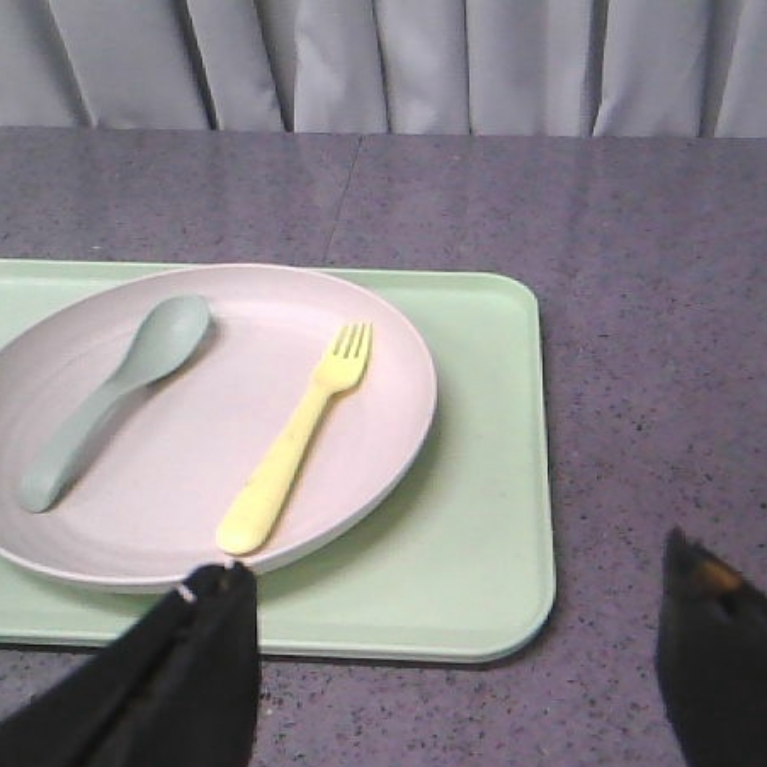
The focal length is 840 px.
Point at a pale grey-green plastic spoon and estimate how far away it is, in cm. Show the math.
Pixel: (172, 330)
Edges: (18, 497), (204, 298)
Span in pixels = sqrt((204 - 18)^2 + (497 - 298)^2) = 272 px
Physical span: about 14.8 cm
Depth = focal length * physical span / span in pixels = 840 * 14.8 / 272 = 45.7 cm
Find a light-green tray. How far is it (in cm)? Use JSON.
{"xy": [444, 577], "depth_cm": 34.8}
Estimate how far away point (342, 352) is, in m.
0.457
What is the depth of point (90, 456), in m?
0.406
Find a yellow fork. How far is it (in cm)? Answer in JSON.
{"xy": [250, 517], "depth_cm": 36.5}
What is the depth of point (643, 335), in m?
0.479
